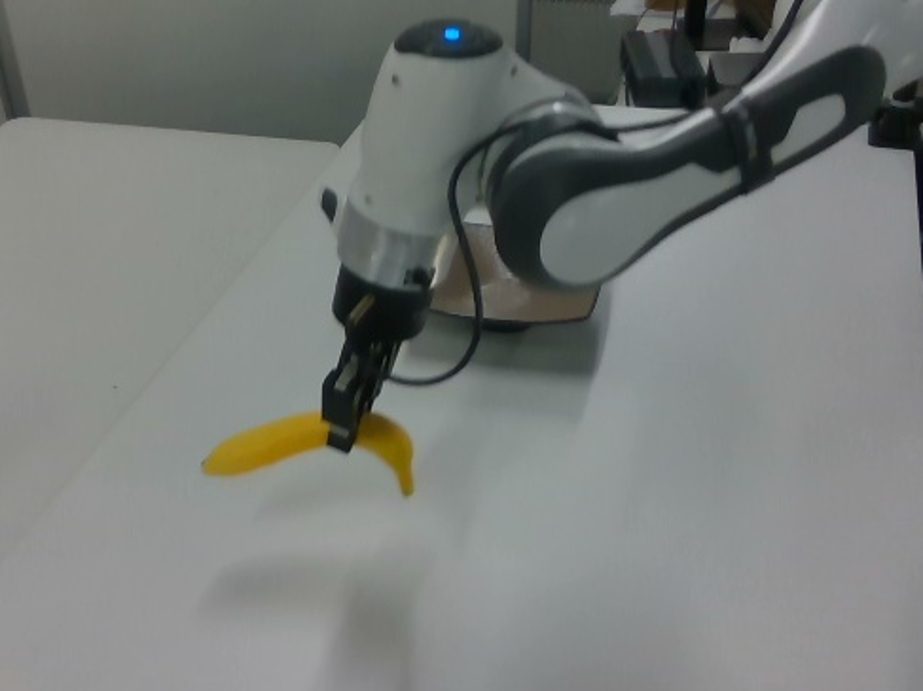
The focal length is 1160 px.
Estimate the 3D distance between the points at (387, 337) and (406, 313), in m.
0.025
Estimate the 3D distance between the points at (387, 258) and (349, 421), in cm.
14.7
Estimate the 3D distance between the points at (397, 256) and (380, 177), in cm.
5.9
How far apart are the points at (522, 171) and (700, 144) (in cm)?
10.9
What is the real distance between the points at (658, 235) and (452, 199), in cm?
14.5
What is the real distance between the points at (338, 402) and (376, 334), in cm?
6.1
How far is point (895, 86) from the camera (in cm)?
75.0
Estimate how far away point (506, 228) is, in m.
0.743
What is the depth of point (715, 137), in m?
0.713
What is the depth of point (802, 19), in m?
0.731
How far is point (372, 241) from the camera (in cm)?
82.3
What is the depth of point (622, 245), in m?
0.733
